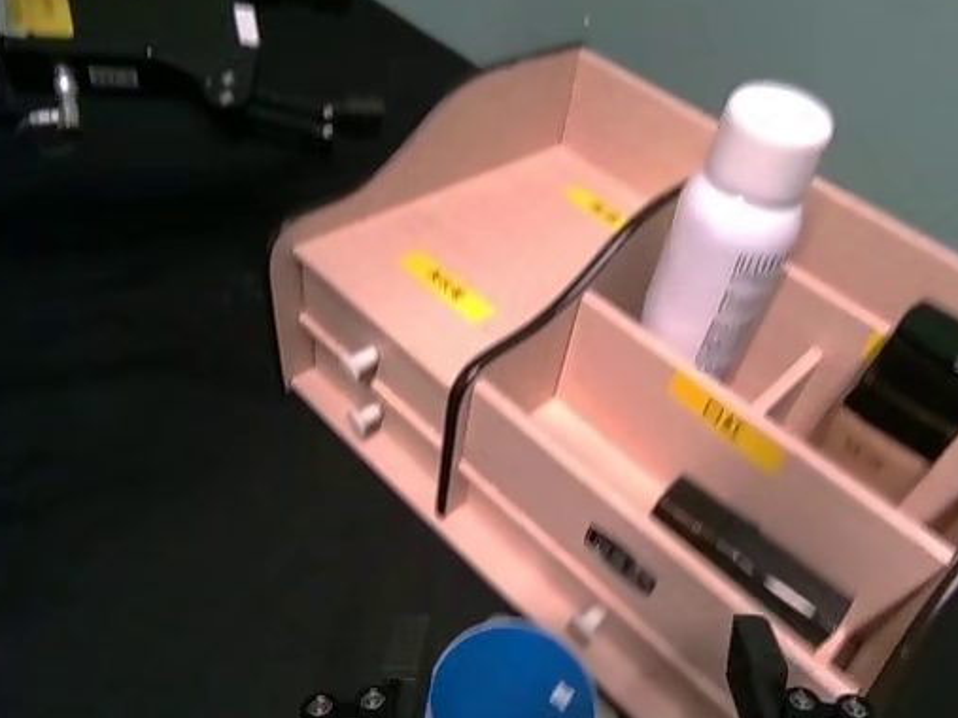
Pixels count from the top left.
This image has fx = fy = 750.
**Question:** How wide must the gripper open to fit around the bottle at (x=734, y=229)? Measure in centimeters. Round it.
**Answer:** 4 centimetres

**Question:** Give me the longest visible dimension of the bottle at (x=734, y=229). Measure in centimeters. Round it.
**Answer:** 10 centimetres

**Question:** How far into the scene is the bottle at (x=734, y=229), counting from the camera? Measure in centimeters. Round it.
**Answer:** 25 centimetres

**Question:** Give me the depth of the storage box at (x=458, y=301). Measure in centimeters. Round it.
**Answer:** 31 centimetres

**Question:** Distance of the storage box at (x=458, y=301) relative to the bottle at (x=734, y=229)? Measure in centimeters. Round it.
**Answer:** 12 centimetres

